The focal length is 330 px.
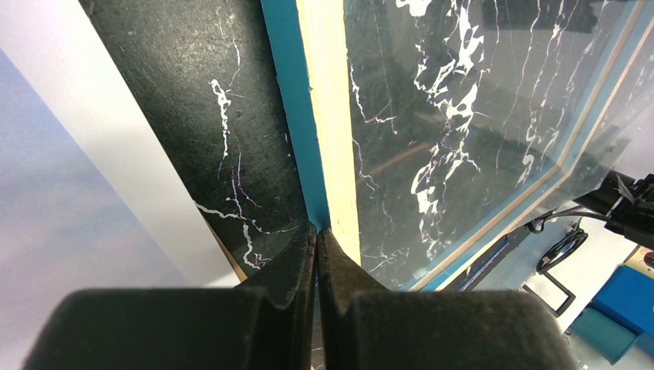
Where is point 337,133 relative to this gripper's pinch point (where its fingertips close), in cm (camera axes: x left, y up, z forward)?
(-0.9, 3.8, -2.6)

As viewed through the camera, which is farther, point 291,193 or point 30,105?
point 291,193

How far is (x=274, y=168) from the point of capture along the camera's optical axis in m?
0.133

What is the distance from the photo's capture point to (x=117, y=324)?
31 mm

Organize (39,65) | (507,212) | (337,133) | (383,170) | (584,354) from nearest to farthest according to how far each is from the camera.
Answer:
1. (39,65)
2. (337,133)
3. (383,170)
4. (507,212)
5. (584,354)

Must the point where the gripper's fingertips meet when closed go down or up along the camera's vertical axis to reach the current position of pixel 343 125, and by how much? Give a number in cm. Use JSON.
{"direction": "up", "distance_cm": 4.1}

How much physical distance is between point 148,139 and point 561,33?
0.266m

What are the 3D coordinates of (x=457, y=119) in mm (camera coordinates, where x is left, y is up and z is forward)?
(-82, 41, 200)

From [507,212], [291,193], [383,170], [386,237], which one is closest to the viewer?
[291,193]

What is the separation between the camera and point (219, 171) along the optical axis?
118 millimetres

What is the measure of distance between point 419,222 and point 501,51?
121mm

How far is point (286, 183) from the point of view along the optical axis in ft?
0.463

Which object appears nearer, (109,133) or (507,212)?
(109,133)

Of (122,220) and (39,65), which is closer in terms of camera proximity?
(39,65)

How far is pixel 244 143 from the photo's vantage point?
11.8cm

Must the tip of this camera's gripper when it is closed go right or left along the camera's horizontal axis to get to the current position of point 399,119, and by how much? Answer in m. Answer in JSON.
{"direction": "right", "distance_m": 0.042}

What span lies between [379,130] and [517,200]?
0.282m

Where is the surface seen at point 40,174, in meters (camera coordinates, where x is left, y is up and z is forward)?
(0.069, 0.003, 0.080)

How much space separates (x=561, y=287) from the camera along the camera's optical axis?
2116mm

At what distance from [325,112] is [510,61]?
153 millimetres

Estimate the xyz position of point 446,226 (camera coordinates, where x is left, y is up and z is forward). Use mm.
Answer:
(-106, -32, 282)

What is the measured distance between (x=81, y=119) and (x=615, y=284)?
307.8cm

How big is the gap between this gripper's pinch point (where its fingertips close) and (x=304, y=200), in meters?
0.014

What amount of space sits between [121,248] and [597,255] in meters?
2.979

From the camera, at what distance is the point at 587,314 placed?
2220 millimetres

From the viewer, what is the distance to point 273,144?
0.412 ft

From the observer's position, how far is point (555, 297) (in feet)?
6.907
